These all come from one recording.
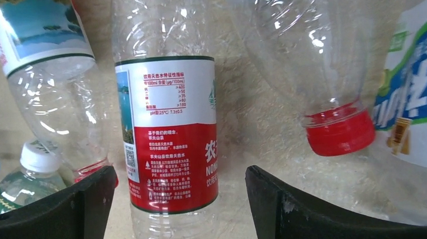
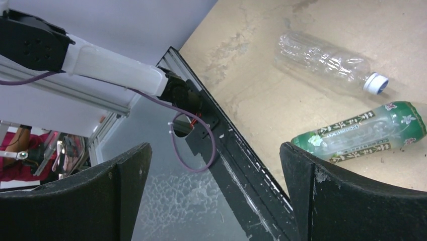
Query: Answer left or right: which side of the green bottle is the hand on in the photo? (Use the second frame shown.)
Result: left
